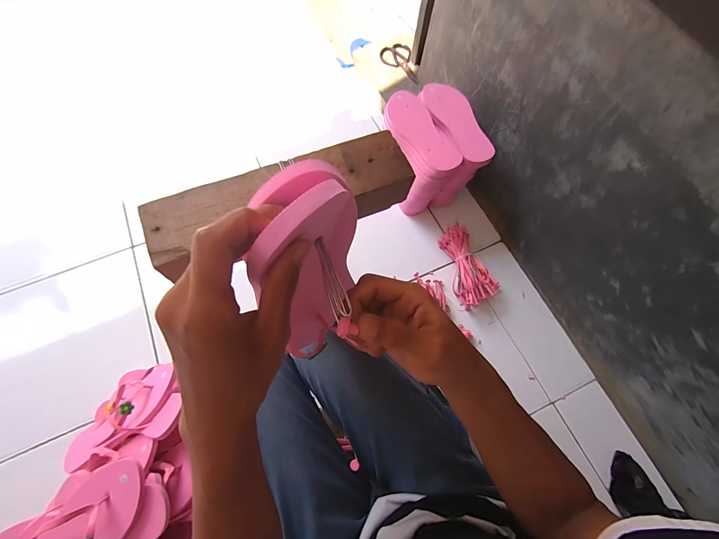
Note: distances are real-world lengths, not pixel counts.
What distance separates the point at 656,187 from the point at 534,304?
1.235 feet

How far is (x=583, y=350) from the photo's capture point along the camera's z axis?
2.429ft

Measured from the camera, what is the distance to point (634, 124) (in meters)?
0.490

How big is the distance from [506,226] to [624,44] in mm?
434

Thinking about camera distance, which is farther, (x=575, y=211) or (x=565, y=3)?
(x=575, y=211)

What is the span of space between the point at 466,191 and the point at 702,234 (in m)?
0.523

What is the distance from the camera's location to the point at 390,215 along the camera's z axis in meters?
0.886

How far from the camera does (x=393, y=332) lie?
218 mm

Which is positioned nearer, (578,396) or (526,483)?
(526,483)

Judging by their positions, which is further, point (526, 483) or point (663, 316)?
point (663, 316)

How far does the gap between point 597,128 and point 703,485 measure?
2.208 ft

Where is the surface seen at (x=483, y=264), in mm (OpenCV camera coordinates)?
(316, -13, 813)

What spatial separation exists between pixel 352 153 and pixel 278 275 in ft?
0.458

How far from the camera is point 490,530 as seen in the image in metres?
0.379

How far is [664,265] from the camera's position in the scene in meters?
0.522

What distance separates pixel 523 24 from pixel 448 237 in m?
0.447

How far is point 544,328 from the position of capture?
2.547 feet

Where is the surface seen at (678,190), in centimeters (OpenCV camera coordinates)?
(46.9, -11.6, 46.8)

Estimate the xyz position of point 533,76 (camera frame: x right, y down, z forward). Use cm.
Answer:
(33.7, -37.5, 61.7)

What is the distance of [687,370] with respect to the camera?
544 millimetres

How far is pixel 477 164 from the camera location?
0.699 meters

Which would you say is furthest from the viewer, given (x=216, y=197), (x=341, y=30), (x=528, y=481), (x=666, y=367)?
(x=341, y=30)

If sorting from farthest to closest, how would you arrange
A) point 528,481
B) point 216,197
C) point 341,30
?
point 341,30 > point 528,481 > point 216,197
